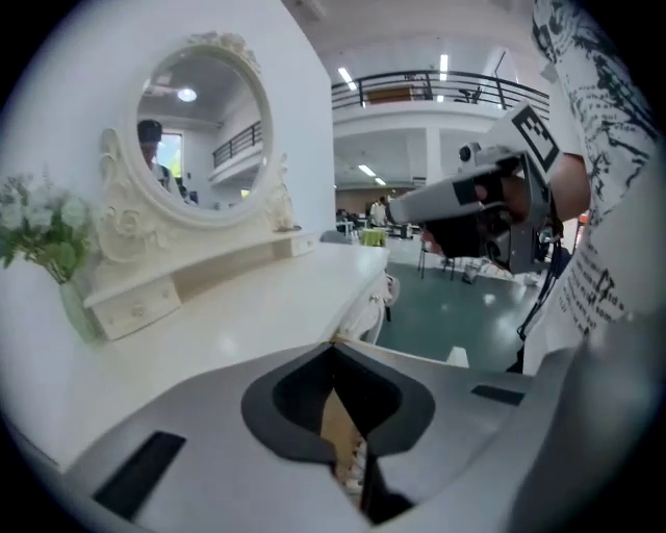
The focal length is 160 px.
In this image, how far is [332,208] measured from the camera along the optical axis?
1.169 metres

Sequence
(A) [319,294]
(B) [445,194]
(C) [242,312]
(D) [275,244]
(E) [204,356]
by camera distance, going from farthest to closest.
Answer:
(D) [275,244] → (A) [319,294] → (C) [242,312] → (E) [204,356] → (B) [445,194]

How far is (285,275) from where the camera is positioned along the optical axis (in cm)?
42.7

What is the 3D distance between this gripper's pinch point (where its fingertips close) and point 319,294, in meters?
0.225

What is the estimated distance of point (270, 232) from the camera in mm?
592

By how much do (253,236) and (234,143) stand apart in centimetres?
35.2

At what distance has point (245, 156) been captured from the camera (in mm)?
464

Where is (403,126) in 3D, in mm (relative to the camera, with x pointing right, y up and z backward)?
(1140, 2270, -1919)

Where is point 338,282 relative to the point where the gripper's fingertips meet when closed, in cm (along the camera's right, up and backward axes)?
(0.6, 1.3, -27.4)

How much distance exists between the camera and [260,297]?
31.6 centimetres

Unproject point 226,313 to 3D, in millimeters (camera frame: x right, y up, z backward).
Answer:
(-200, -89, -256)

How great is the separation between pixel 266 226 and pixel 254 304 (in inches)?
14.94

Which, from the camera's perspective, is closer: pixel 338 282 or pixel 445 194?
pixel 445 194

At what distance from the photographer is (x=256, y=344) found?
0.200m

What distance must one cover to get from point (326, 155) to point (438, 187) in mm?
1154

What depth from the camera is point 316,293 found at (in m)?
0.337

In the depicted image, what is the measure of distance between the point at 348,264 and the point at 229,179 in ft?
1.619

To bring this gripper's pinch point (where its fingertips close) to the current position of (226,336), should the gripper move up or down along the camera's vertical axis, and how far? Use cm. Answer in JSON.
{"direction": "down", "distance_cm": 5.6}

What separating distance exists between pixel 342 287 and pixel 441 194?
0.927 feet

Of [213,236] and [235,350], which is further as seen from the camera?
[213,236]

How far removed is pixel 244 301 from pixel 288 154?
2.349 feet

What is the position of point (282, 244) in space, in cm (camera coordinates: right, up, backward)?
(-19.1, 8.5, -57.9)

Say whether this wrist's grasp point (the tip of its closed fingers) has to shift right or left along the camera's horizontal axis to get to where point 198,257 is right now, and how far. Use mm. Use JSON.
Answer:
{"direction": "left", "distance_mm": 309}

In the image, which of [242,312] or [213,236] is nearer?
[242,312]

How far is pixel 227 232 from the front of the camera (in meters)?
0.435

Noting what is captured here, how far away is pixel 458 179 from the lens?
9.3 cm

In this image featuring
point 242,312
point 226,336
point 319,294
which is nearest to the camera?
point 226,336
